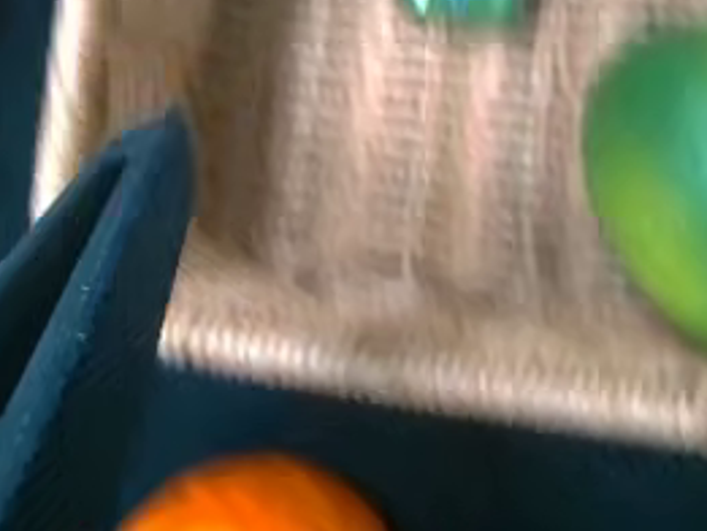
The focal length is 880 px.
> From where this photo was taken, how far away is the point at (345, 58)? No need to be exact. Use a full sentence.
Looking through the camera, the point at (345, 58) is about 23 cm away.
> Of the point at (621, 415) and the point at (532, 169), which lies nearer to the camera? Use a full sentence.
Depth-wise, of the point at (621, 415) and the point at (532, 169), the nearer is the point at (621, 415).
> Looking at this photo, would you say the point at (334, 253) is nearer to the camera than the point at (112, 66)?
No.
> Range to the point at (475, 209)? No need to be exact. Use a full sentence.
The camera is separated from the point at (475, 209) by 23 cm.
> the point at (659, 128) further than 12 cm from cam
Yes.
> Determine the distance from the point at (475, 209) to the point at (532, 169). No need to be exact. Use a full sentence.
As the crow flies, the point at (475, 209) to the point at (532, 169) is 2 cm.
